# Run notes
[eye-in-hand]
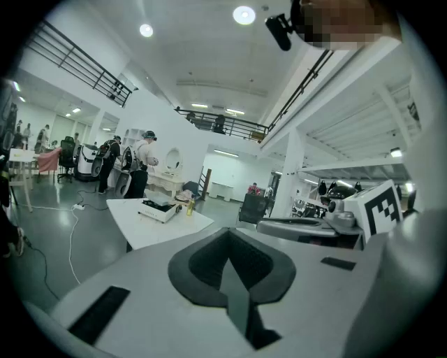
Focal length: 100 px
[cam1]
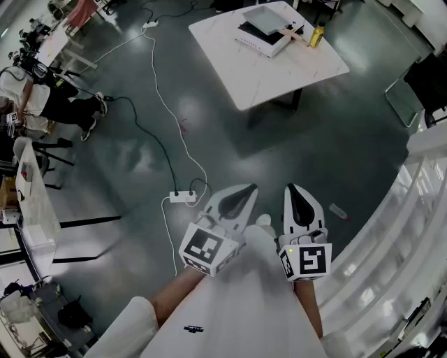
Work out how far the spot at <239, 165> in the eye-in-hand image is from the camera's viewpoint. 5.33 meters
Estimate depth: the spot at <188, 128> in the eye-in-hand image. 2.80 meters
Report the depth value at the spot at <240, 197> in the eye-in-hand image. 5.23 meters
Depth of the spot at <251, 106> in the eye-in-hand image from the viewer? 6.44 meters
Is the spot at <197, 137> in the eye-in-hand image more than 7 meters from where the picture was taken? no
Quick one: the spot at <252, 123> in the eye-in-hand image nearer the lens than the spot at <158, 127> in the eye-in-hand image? no
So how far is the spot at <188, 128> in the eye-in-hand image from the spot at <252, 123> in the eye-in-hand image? 2.95 meters
